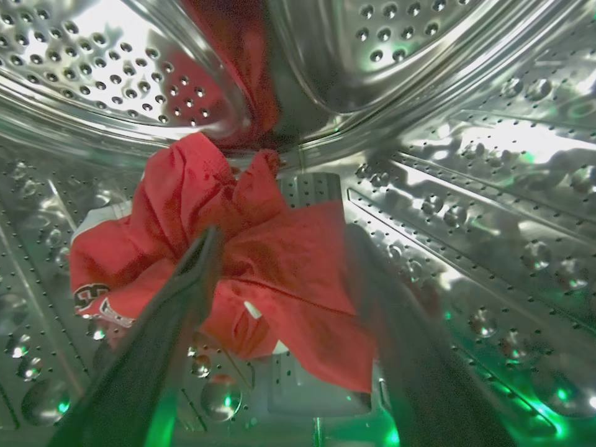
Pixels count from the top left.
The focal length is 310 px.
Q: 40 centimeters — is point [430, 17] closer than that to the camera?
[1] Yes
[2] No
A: 1
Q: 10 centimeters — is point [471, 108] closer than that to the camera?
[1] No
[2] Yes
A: 1
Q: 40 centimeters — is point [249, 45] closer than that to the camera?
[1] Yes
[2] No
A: 1
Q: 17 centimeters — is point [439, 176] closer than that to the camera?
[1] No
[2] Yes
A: 1
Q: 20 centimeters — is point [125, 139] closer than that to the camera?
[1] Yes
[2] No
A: 2
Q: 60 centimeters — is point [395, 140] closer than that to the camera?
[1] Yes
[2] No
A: 1
